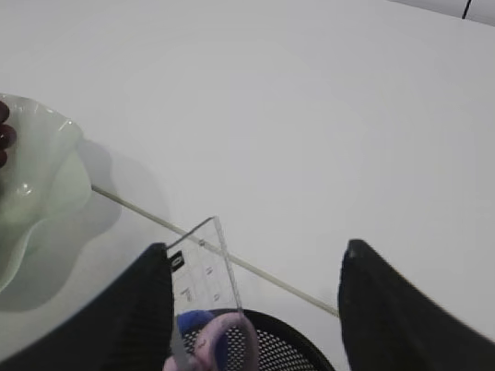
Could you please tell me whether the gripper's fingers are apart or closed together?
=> Apart
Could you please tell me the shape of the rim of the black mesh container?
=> Round, curved
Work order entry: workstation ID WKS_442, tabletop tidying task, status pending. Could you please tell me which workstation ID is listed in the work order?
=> WKS_442
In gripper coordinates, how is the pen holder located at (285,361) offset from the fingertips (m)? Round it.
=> right: 0.01 m, down: 0.07 m, forward: 0.03 m
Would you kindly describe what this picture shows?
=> A gripper's dark fingers reach over a pale surface towards a black mesh container holding a few items, with a pale bowl holding dark reddish round items at the left edge.
